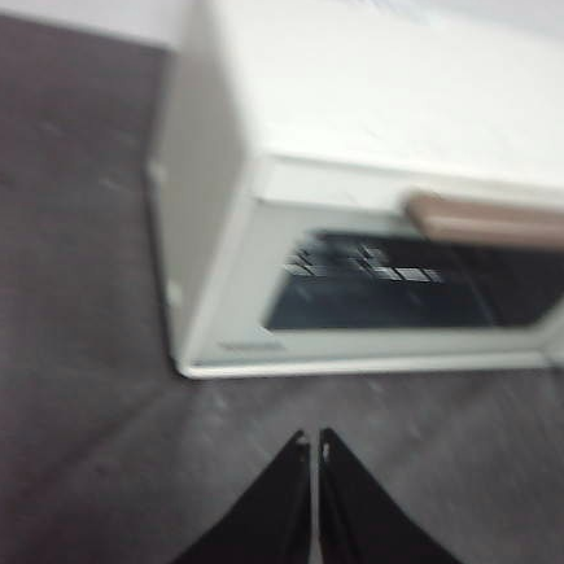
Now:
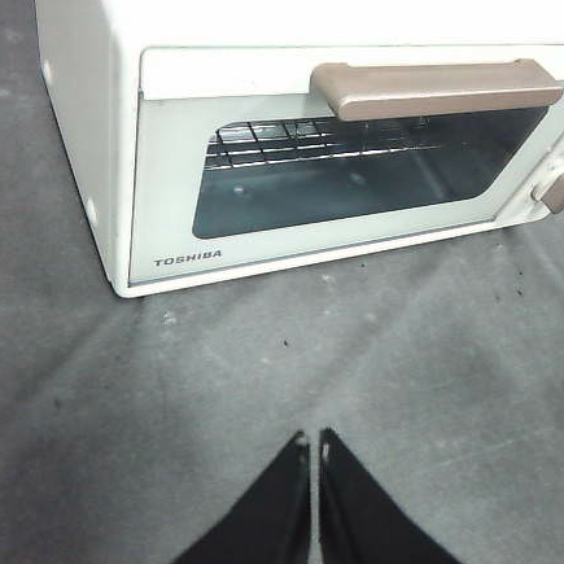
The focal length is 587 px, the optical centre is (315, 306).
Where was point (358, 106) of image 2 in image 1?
[442, 226]
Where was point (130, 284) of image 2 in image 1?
[195, 364]
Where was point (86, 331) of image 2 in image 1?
[140, 404]
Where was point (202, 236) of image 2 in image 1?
[269, 328]
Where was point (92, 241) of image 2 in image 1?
[163, 323]
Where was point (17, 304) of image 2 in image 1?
[82, 369]
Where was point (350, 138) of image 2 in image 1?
[414, 262]
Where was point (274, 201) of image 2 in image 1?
[333, 307]
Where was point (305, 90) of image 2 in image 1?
[395, 209]
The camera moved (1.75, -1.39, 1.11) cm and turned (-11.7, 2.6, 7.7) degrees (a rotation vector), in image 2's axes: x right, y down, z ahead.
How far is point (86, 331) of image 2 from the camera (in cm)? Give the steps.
Match in image 1: (140, 404)
Lens distortion: small
With the camera's turn undone = (140, 404) rotated by (11.7, -2.6, -7.7) degrees = (121, 308)
Disparity in x = 121 - 86 = 35 px
Pixels from centre = 121 - 315 = -194 px
Depth = (focal length * move right - pixels from centre * move ahead) / disparity = (587 * 1.75 - (-194) * 1.11) / 35 = (1027.25 - (-215.34)) / 35 = 1242.59 / 35 = 35.5 cm
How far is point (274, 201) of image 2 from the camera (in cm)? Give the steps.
Match in image 1: (333, 307)
Lens distortion: small
With the camera's turn undone = (333, 307) rotated by (11.7, -2.6, -7.7) degrees = (298, 185)
Disparity in x = 298 - 274 = 24 px
Pixels from centre = 298 - 315 = -17 px
Depth = (focal length * move right - pixels from centre * move ahead) / disparity = (587 * 1.75 - (-17) * 1.11) / 24 = (1027.25 - (-18.87)) / 24 = 1046.12 / 24 = 43.6 cm
